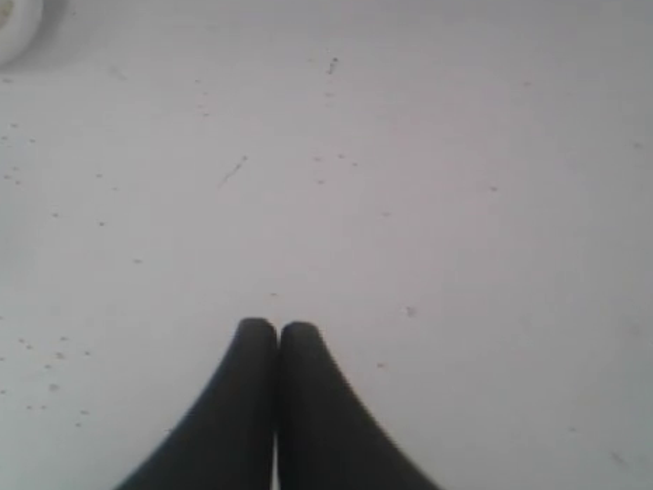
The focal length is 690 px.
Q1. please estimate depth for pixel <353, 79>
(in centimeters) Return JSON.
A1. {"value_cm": 32.7}

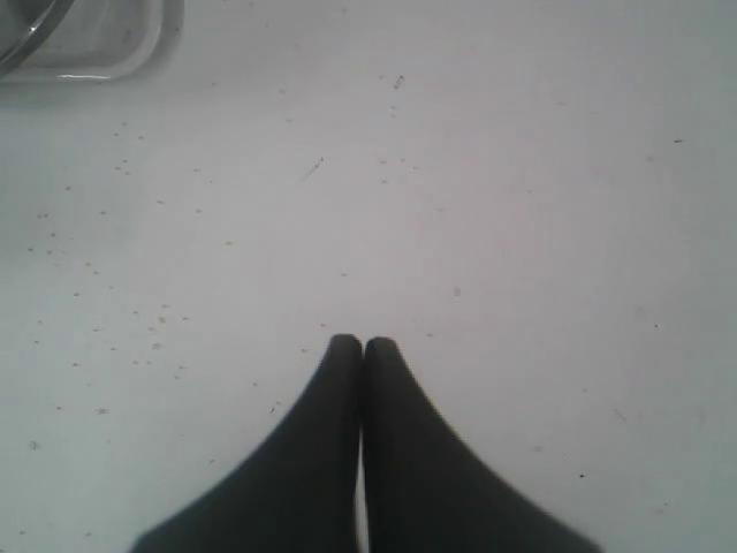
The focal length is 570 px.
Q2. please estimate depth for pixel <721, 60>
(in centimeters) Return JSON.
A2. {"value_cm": 30.8}

